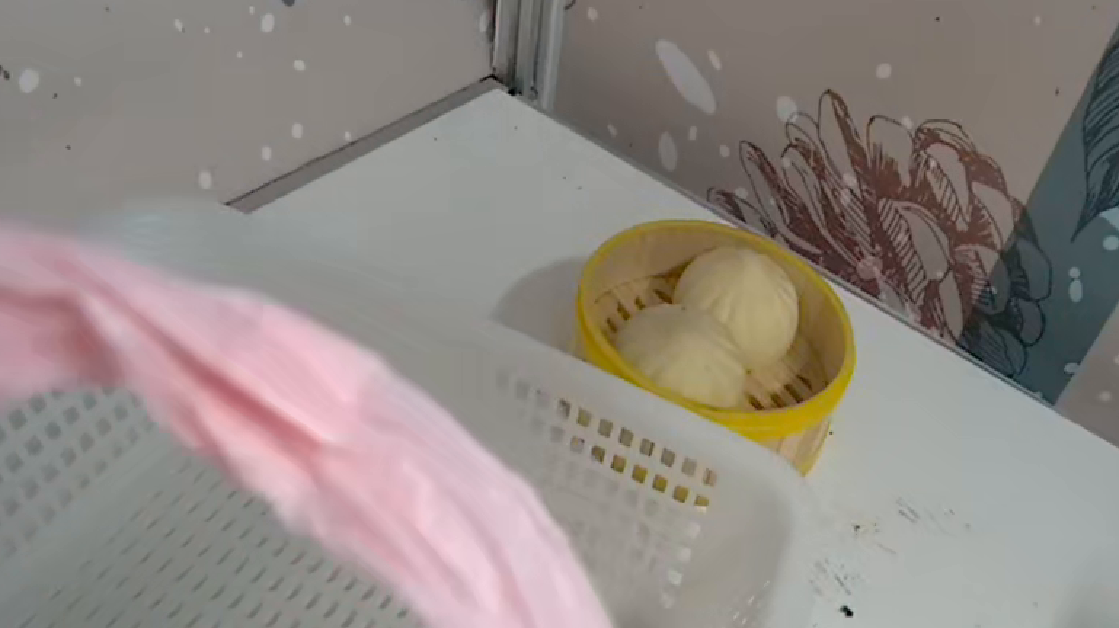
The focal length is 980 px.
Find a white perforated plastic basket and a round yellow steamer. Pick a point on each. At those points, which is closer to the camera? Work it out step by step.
White perforated plastic basket: at (37, 585), depth ≈ 42.4 cm
Round yellow steamer: at (629, 276), depth ≈ 58.4 cm
Comparison: 42.4 < 58.4
Closer to the camera: white perforated plastic basket
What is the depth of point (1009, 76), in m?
0.65
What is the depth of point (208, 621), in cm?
43.3
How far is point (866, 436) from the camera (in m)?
0.61
